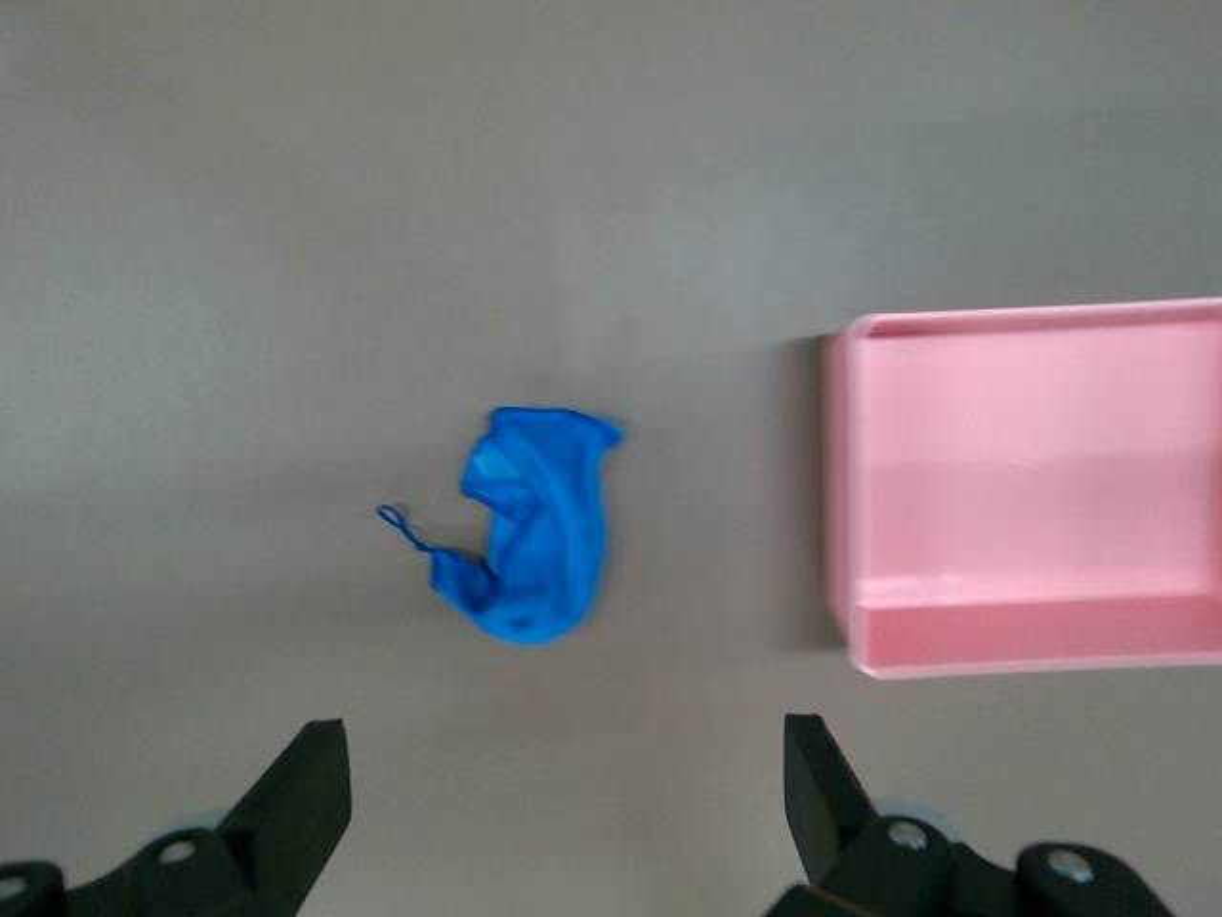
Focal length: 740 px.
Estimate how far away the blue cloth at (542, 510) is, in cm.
58.4
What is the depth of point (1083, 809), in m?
0.61
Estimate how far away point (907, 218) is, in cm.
54.1
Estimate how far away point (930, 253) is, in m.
0.54
